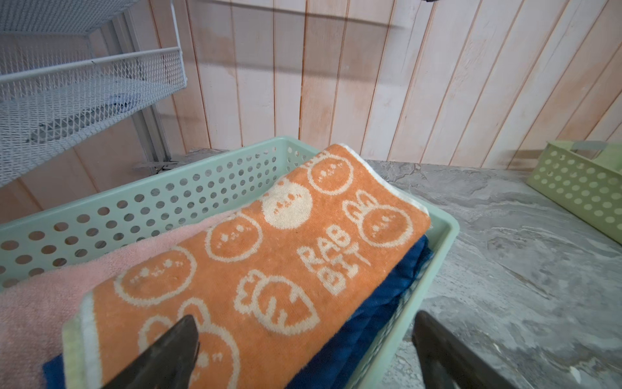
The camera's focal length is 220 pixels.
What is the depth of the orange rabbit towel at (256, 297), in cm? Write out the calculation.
Real size ≈ 12.4 cm
Edge pixels: (214, 226), (299, 369)
Size in the image = sqrt((299 - 214)^2 + (369 - 226)^2) = 166 px
Depth = focal length * real size / size in the image = 220 * 12.4 / 166 = 16.4 cm
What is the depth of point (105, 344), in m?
0.12
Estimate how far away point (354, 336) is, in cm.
19.0
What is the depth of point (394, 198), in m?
0.22
